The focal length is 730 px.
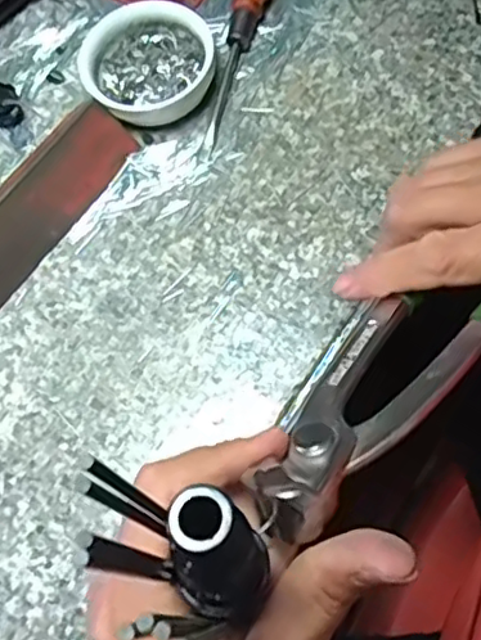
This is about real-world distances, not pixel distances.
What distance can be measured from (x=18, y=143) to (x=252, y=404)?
20.6 cm

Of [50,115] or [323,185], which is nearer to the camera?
[323,185]

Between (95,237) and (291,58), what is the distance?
15.3 cm

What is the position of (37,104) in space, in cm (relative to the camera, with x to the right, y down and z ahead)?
(-11.7, -12.5, 42.7)

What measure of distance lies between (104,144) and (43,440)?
160 millimetres

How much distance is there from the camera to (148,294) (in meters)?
0.37

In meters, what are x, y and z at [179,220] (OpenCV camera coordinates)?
(-0.032, -0.053, 0.385)

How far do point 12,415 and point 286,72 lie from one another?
9.33 inches

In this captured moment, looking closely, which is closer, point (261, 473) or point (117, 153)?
point (261, 473)

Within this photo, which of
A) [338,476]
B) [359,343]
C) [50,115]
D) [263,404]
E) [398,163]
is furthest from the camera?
[50,115]

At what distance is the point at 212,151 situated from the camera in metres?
0.40

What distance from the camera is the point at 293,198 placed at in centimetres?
38.0

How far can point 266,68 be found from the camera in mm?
415

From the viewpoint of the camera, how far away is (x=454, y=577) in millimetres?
528

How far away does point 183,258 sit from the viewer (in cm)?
37.6

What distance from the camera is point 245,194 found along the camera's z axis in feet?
1.26

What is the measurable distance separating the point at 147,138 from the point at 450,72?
0.17 m

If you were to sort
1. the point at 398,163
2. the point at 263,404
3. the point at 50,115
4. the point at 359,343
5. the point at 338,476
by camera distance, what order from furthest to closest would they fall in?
the point at 50,115 → the point at 398,163 → the point at 263,404 → the point at 359,343 → the point at 338,476

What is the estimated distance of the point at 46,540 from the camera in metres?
0.33

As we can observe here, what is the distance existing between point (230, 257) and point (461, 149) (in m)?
0.13

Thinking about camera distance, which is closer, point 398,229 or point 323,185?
point 398,229

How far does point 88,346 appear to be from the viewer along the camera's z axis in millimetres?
365

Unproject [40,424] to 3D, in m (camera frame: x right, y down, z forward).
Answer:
(-0.094, 0.049, 0.354)
